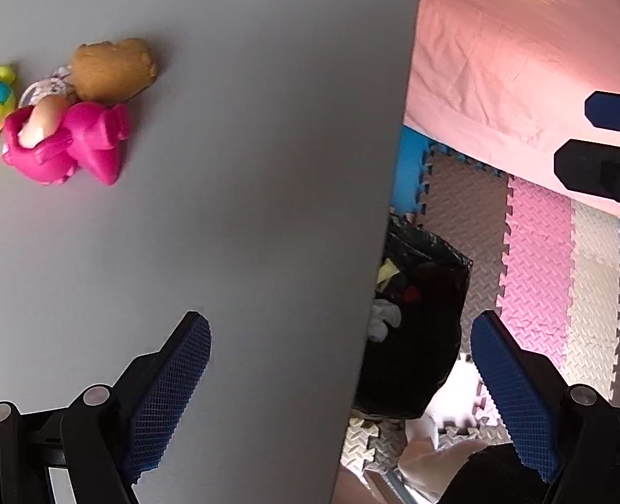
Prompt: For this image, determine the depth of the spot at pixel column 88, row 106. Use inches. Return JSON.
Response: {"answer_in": 5.4}

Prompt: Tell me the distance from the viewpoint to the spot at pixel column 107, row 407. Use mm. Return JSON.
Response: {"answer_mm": 70}

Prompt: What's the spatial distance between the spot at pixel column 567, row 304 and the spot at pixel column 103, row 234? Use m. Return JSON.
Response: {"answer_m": 1.219}

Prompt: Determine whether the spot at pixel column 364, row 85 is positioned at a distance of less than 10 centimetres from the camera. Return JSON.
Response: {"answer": false}

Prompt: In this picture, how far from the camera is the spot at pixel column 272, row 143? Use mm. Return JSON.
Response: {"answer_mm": 175}

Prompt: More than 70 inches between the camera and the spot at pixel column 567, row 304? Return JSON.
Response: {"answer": false}

